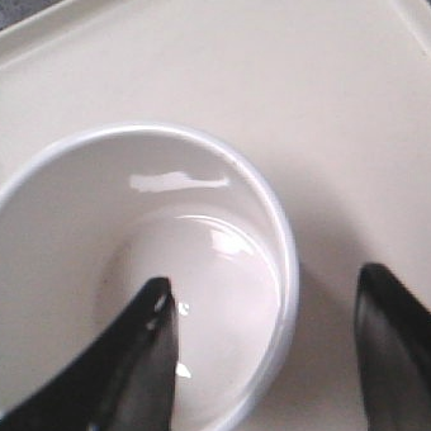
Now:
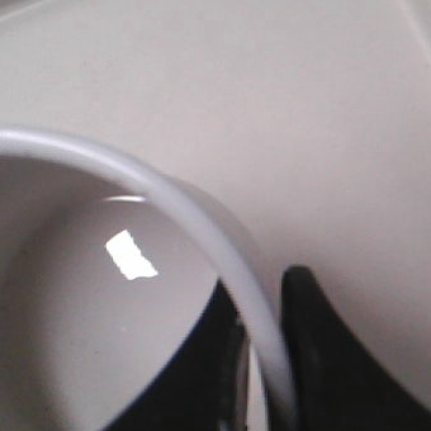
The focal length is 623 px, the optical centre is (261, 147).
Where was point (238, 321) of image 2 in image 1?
on the gripper
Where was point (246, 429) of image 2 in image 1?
on the gripper
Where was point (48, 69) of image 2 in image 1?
[72, 94]
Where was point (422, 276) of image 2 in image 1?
out of view
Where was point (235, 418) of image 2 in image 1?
on the gripper
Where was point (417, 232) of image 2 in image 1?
out of view
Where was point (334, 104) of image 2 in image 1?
[341, 97]
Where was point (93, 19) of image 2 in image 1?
[110, 46]
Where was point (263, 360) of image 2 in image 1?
moved
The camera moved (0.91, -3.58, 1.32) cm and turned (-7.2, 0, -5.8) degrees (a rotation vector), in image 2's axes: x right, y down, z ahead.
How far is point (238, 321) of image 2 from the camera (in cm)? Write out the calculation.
Same point in image 1: it moves with the camera, so can't triangulate
Estimated depth: about 9.3 cm
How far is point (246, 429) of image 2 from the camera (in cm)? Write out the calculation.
Same point in image 1: it moves with the camera, so can't triangulate
Estimated depth: about 6.7 cm
